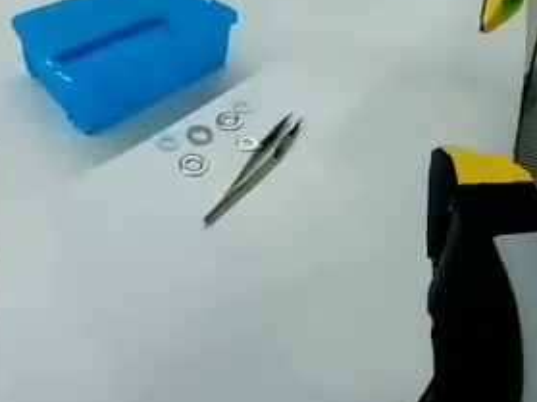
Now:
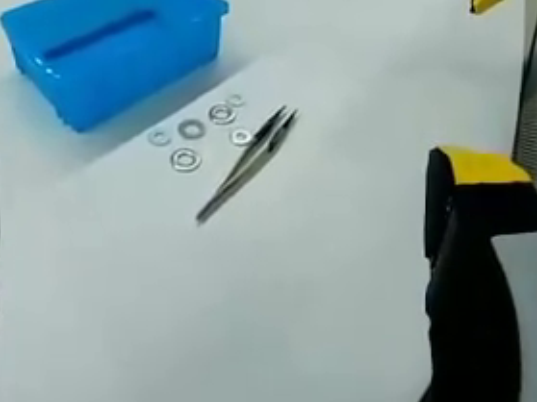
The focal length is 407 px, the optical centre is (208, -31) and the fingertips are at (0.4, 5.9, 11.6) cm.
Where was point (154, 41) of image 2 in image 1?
[163, 47]
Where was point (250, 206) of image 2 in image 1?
[255, 211]
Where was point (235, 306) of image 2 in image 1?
[240, 307]
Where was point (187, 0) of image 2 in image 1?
[197, 9]
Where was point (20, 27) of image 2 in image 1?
[31, 31]
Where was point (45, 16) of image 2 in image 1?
[56, 20]
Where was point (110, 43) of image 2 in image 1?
[118, 48]
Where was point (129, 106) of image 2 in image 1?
[138, 111]
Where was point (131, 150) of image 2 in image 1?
[140, 154]
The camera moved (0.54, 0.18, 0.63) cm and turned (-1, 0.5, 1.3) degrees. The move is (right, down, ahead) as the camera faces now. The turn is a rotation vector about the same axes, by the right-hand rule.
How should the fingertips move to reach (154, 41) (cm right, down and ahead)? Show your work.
Match in image 1: (163, 47)
Lens distortion: small
Without the rotation = (163, 47) rotated by (1, -0.5, -1.3) degrees = (161, 41)
Disparity in x = 161 - 154 = 7 px, too small to triangulate
Depth by eye ≈ 29.2 cm
Right of the camera = (x - centre x) · depth / focal length = (154 - 208) · 29.2 / 407 = -3.9 cm
Down from the camera = (y - centre y) · depth / focal length = (41 - (-31)) · 29.2 / 407 = 5.2 cm
Offset = (right, down, depth) - fingertips = (-3.9, 5.2, 29.2) - (0.4, 5.9, 11.6) = (-4.3, -0.7, 17.6) cm
Between the fingers? no
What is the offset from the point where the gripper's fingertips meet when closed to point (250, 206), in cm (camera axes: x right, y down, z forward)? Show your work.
Match in image 1: (255, 211)
Lens distortion: too large to triangulate
Depth by eye ≈ 21.4 cm
Right of the camera ≈ 2.5 cm
Down from the camera ≈ 14.3 cm
Offset = (right, down, depth) - fingertips = (2.5, 14.3, 21.4) - (0.4, 5.9, 11.6) = (2.1, 8.4, 9.8) cm
Between the fingers? no
